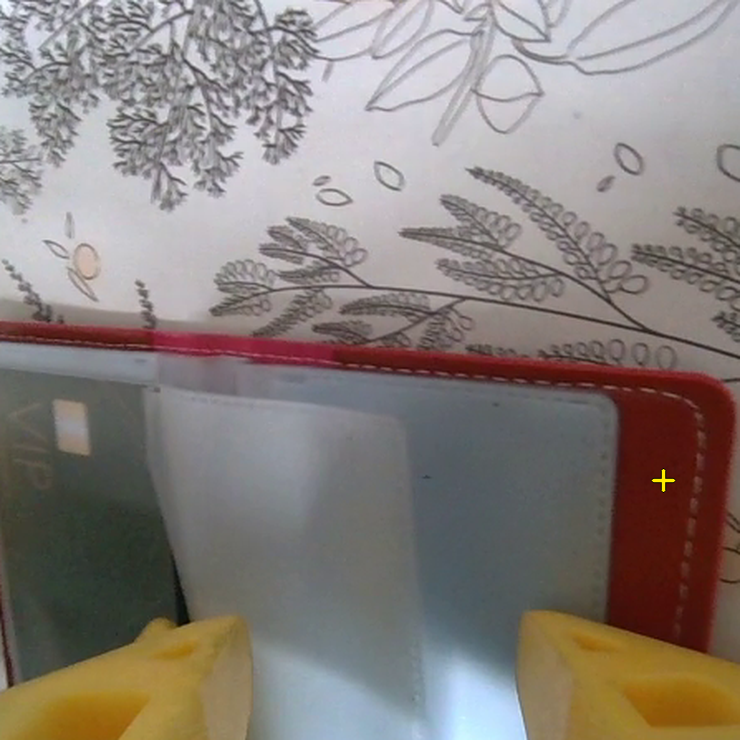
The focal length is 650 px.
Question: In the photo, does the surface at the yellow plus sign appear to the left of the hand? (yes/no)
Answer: no

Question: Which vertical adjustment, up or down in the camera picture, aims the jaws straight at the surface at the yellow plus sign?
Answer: up

